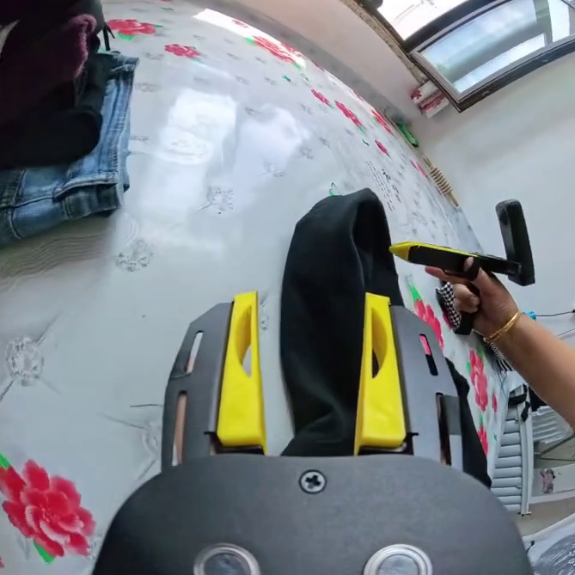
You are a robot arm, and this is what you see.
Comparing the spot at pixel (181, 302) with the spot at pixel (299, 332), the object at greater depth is the spot at pixel (299, 332).
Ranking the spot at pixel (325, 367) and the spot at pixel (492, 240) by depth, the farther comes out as the spot at pixel (492, 240).
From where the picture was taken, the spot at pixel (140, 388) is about 163 mm away.
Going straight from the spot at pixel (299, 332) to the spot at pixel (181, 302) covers 120 mm.
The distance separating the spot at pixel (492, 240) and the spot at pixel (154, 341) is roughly 1867 mm.
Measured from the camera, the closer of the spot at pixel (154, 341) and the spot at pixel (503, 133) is the spot at pixel (154, 341).
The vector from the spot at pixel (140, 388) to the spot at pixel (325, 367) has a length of 173 mm.
